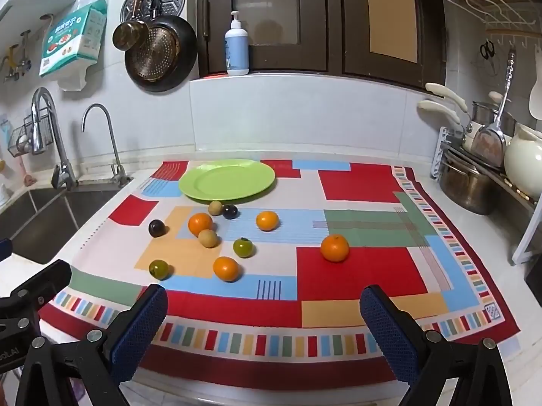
Operator: If this photo were flipped upside down, would the fruit located at (335,247) appear below the soap bottle located at (236,39)?
Robot: no
Operator: Would a depth camera at this viewpoint give the soap bottle located at (236,39) a lesser depth reading than the fruit located at (335,247)?
Robot: no
Operator: Which of the fruit located at (335,247) or the soap bottle located at (236,39) could the wrist camera touch with a longer straight move?
Robot: the soap bottle
Operator: If the image were flipped so that left becomes right, which side of the soap bottle located at (236,39) would the fruit located at (335,247) be on, right or left?
Robot: left
Operator: In standard pixel coordinates, does the soap bottle located at (236,39) have a smaller x-coordinate than the fruit located at (335,247)?
Robot: yes
